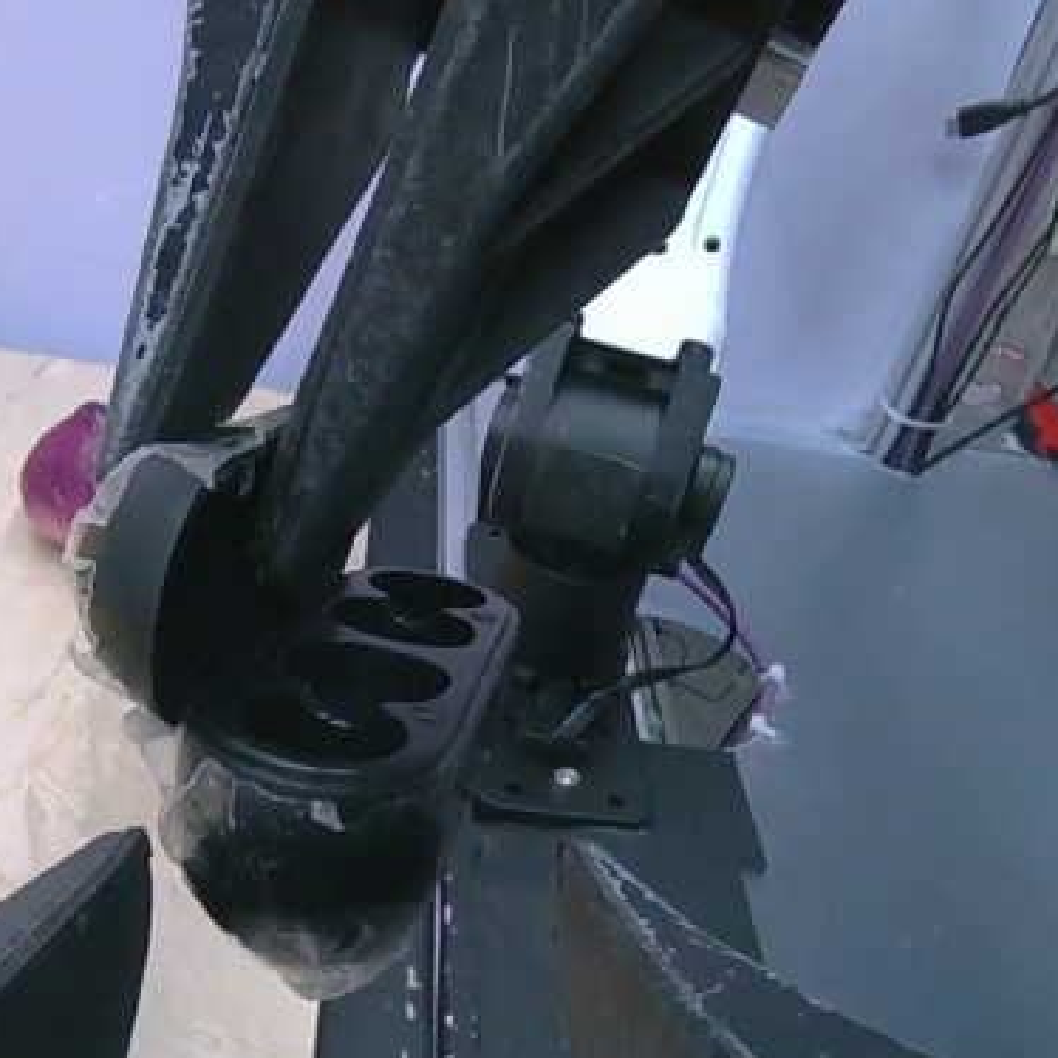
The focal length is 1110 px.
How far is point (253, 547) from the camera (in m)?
0.104
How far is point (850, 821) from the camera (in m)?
0.444
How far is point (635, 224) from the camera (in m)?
0.131
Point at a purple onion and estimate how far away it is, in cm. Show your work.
Location: (60, 465)
Edge pixels: (33, 523), (101, 402)
Size in the image = √((101 − 33)² + (523 − 402)²) = 139 px
Real size ≈ 6.2 cm
Depth = focal length × real size / size in the image = 1110 × 6.2 / 139 = 49.5 cm
